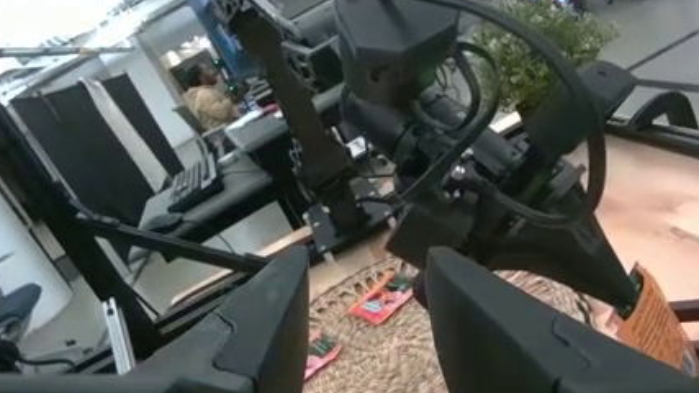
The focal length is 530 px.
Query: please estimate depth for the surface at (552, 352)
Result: About 0.066 metres.
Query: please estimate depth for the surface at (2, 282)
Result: About 3.434 metres.
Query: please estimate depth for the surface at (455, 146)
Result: About 0.288 metres.
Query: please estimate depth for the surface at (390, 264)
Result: About 0.687 metres.
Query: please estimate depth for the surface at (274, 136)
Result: About 1.202 metres.
